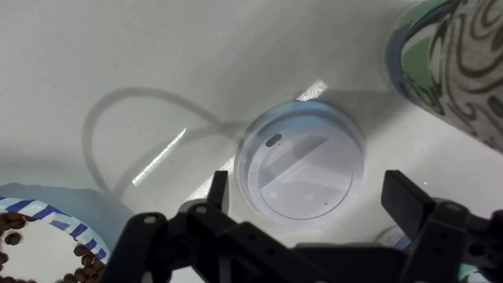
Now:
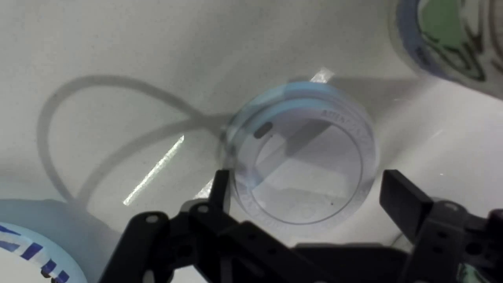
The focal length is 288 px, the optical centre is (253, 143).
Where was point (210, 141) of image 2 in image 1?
[227, 146]
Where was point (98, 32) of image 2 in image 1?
[142, 53]
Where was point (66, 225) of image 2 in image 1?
[99, 212]
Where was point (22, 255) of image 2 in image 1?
[70, 233]
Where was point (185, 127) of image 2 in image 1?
[208, 133]
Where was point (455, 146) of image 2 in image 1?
[431, 159]
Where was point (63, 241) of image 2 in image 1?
[96, 226]
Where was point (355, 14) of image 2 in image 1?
[353, 49]
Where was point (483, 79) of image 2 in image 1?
[443, 114]
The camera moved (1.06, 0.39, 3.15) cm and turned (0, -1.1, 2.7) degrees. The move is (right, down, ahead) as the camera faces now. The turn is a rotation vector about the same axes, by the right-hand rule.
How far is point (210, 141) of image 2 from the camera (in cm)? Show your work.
In image 1: (227, 146)
Lens distortion: small
Corrected for the turn = (227, 146) rotated by (0, 1.1, -2.7) degrees = (233, 147)
Shift in x = 233 - 210 = 23 px
Pixels from centre = 233 - 253 = -20 px
Depth = (focal length · move right - pixels from centre · move ahead) / shift = (288 · 1.06 - (-20) · 3.15) / 23 = (305.28 - (-63)) / 23 = 368.28 / 23 = 16.0 cm
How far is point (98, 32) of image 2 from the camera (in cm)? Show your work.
In image 1: (142, 53)
Lens distortion: small
Corrected for the turn = (142, 53) rotated by (0, 1.1, -2.7) degrees = (144, 59)
Shift in x = 144 - 98 = 46 px
Pixels from centre = 144 - 253 = -109 px
Depth = (focal length · move right - pixels from centre · move ahead) / shift = (288 · 1.06 - (-109) · 3.15) / 46 = (305.28 - (-343.35)) / 46 = 648.63 / 46 = 14.1 cm
